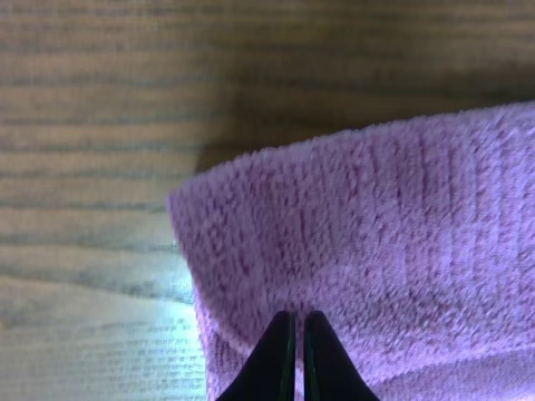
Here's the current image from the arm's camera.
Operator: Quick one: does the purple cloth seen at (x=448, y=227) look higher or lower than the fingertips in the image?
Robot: Higher.
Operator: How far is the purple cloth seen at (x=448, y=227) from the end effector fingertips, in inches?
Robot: 2 inches.
